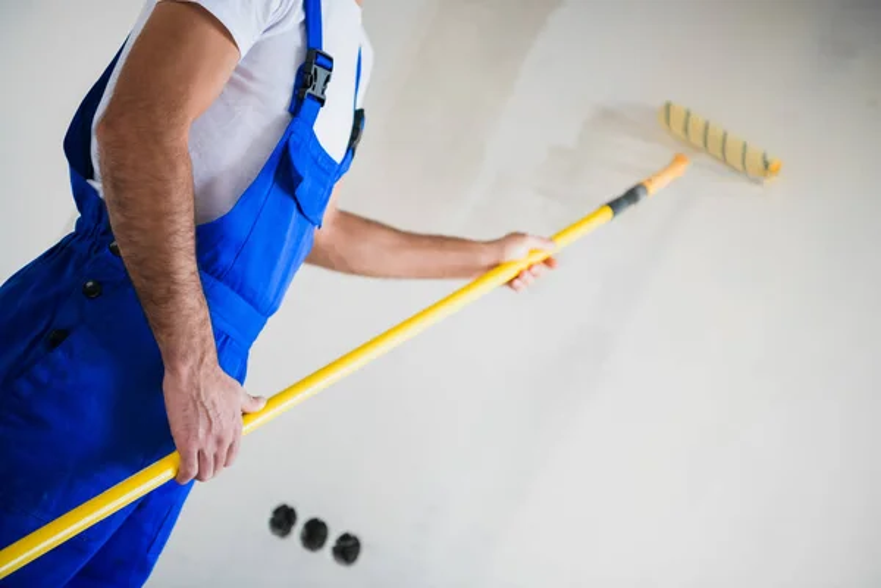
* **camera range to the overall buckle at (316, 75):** 1.4 meters.
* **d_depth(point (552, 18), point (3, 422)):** 0.7 meters.
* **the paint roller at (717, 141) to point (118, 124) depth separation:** 0.7 meters.
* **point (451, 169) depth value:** 2.1 meters.
